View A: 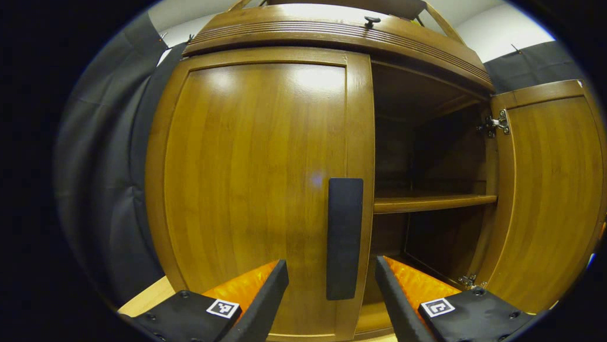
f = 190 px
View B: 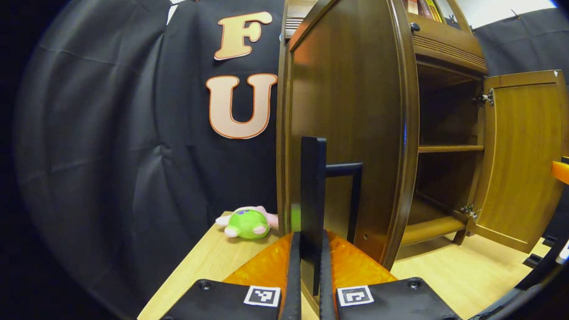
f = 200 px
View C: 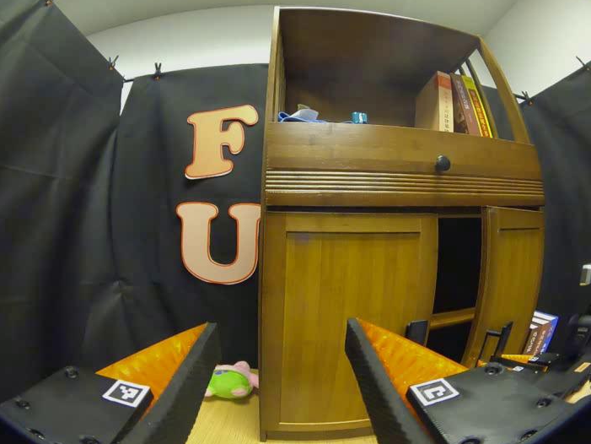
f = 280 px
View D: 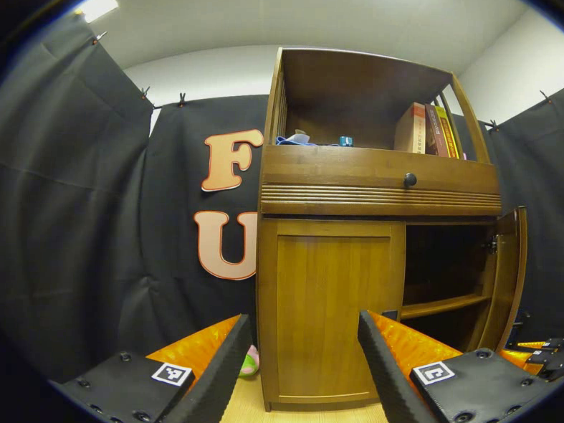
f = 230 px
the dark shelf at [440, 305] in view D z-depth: 17 inches.
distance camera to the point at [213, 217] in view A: 7 inches.
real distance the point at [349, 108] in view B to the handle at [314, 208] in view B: 4 inches.
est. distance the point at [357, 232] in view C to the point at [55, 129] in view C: 37 inches.
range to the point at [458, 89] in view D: 21 inches.
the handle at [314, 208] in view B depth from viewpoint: 5 inches.
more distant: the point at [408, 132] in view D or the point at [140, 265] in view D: The point at [140, 265] in view D.
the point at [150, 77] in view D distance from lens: 64 inches.
